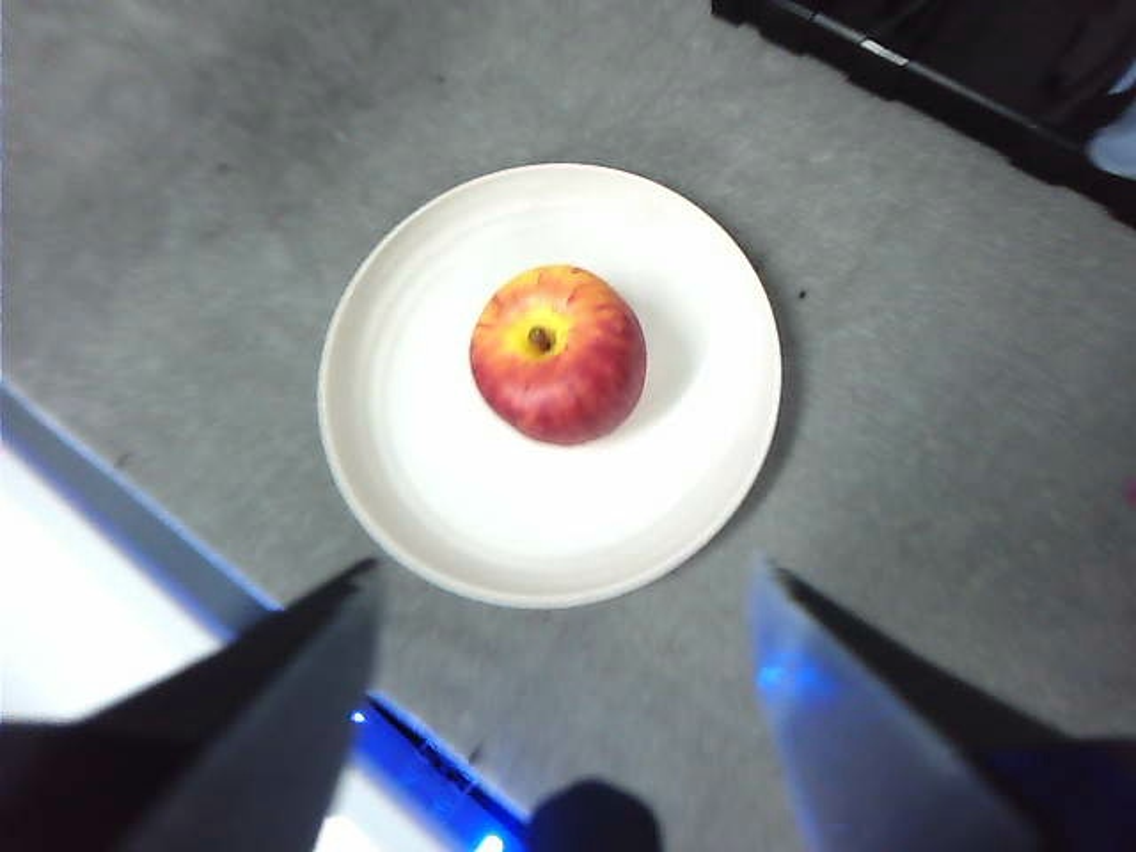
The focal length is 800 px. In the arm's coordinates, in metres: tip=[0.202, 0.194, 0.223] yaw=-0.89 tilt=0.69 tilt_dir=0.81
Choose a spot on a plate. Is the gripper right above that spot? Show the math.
Plate: pixel (510, 519)
Going straight down, the gripper lands at: (632, 640)
Offset right in the image ~ -0.052 m
Offset up in the image ~ 0.050 m
Image right, in the arm's axes = (cos(yaw), sin(yaw)) = (cos(-0.89), sin(-0.89)) = (0.629, -0.777)
Image up, in the arm's axes = (-sin(yaw), cos(yaw)) = (0.777, 0.629)
Move = offset right * image right + offset up * image up = -0.052 * (0.629, -0.777) + 0.050 * (0.777, 0.629) = (0.006, 0.072) m
New position = tip + move = (0.202, 0.194) + (0.006, 0.072) = (0.208, 0.266) m
Length of the move = sqrt(0.006**2 + 0.072**2) = 0.072 m
Lined up (within 0.02 m)? 0.072 >= 0.02, so no
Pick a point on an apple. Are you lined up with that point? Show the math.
Apple: pixel (558, 350)
Going straight down, the gripper lands at: (632, 640)
Offset right in the image ~ -0.024 m
Offset up in the image ~ 0.103 m
Image right, in the arm's axes = (cos(yaw), sin(yaw)) = (cos(-0.89), sin(-0.89)) = (0.629, -0.777)
Image up, in the arm's axes = (-sin(yaw), cos(yaw)) = (0.777, 0.629)
Move = offset right * image right + offset up * image up = -0.024 * (0.629, -0.777) + 0.103 * (0.777, 0.629) = (0.065, 0.083) m
New position = tip + move = (0.202, 0.194) + (0.065, 0.083) = (0.267, 0.277) m
Length of the move = sqrt(0.065**2 + 0.083**2) = 0.105 m
Lined up (within 0.02 m)? 0.105 >= 0.02, so no
